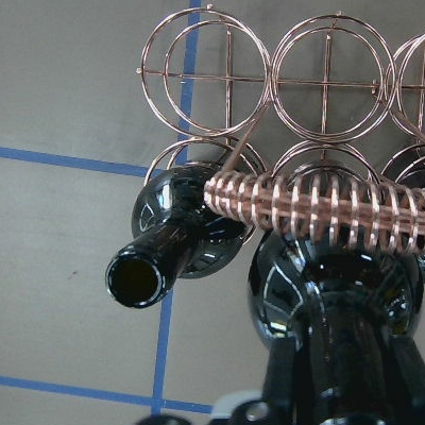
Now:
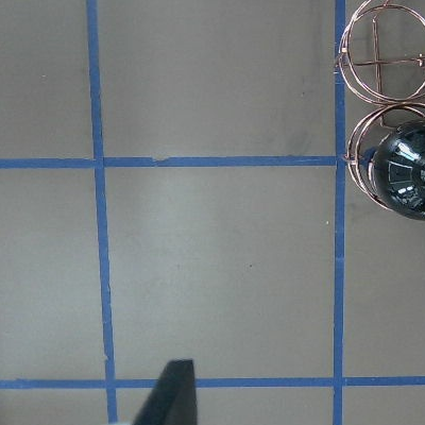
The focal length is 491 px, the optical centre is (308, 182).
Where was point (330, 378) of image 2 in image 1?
[149, 398]
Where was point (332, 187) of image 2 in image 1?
hidden
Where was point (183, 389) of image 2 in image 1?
on the gripper
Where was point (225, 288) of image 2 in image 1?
[46, 292]
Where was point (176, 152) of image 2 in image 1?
[4, 142]
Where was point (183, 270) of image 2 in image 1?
[3, 266]
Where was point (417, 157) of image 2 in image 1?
[166, 209]
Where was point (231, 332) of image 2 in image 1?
[49, 336]
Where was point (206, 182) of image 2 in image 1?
[34, 178]
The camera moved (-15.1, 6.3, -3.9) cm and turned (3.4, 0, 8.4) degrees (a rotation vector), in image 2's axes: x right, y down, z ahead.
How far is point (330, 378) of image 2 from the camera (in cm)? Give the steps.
Match in image 1: (149, 398)
Lens distortion: small
Corrected for the turn = (149, 398) rotated by (-3.4, 0, -8.4) degrees = (181, 456)
Parallax in x = 181 - 330 = -149 px
Pixels from centre = 181 - 308 = -127 px
Depth = (focal length * move right - pixels from centre * move ahead) / parallax = (491 * (-15.1) - (-127) * (-3.9)) / (-149) = (-7414.1 - 495.3) / (-149) = -7909.4 / (-149) = 53.1 cm
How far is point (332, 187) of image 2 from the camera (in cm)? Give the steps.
Match in image 1: hidden, so can't triangulate
Depth ~ 50.4 cm
